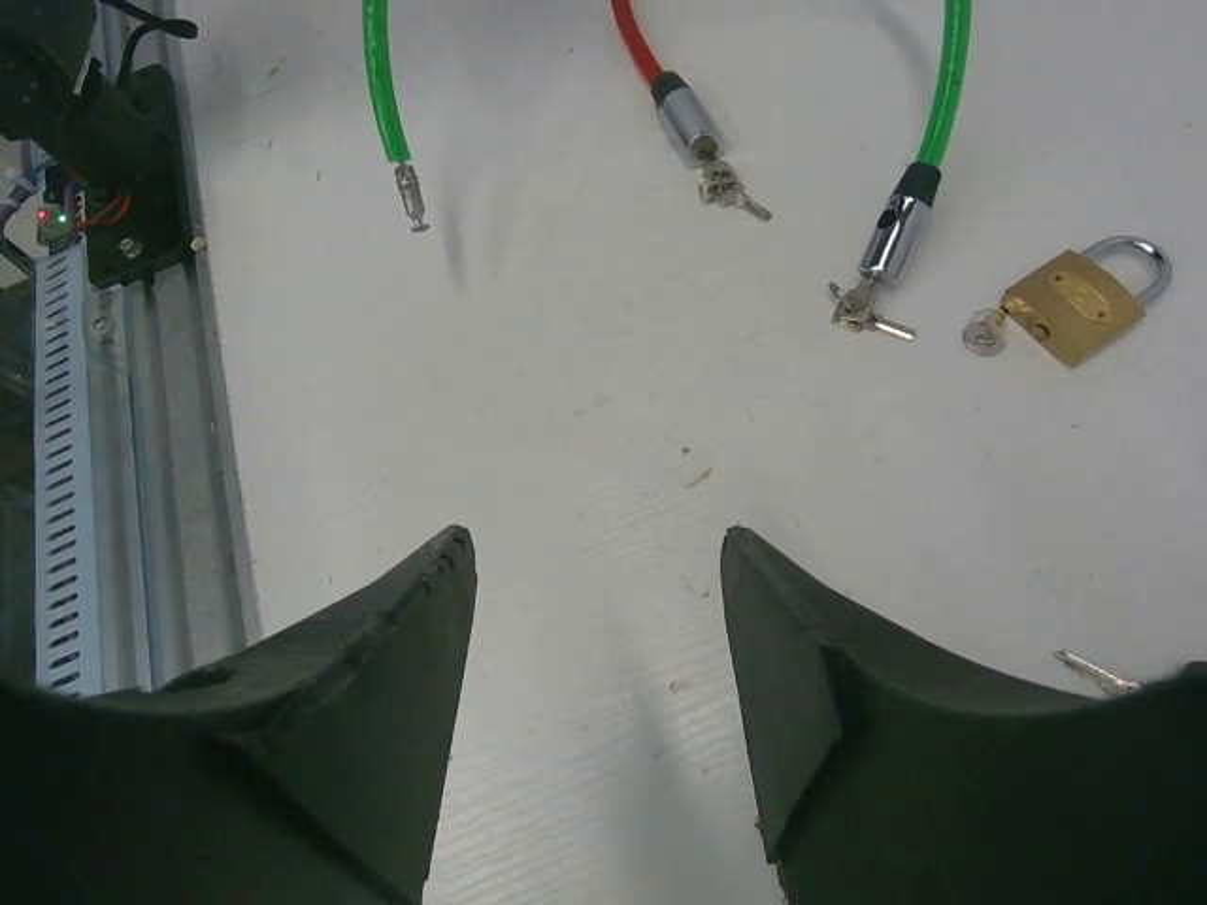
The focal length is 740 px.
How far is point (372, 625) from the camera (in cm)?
9.3
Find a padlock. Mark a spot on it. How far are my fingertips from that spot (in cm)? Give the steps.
Where the fingertips would meet: pixel (599, 544), depth: about 14.9 cm
Padlock: pixel (1070, 302), depth: about 34.1 cm
Forward = object depth - fingertip depth = 34.1 - 14.9 = 19.2 cm
Right of the fingertips: about 21.9 cm
Down from the fingertips: about -9.0 cm
Total distance = sqrt(forward^2 + right^2 + down^2) = sqrt(19.2^2 + 21.9^2 + (-9.0)^2) = 30.5 cm
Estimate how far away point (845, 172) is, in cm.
41.2
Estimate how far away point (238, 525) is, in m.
0.396
